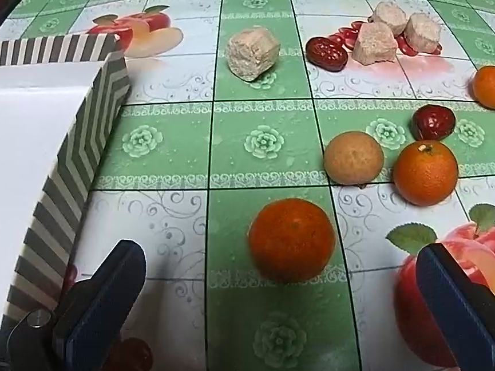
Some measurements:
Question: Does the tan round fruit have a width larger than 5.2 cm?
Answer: No.

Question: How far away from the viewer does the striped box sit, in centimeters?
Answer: Roughly 13.7 cm.

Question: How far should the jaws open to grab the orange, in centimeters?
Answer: Roughly 3.2 cm.

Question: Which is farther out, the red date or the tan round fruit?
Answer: The red date.

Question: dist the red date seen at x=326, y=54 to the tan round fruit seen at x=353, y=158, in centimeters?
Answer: Roughly 8.8 cm.

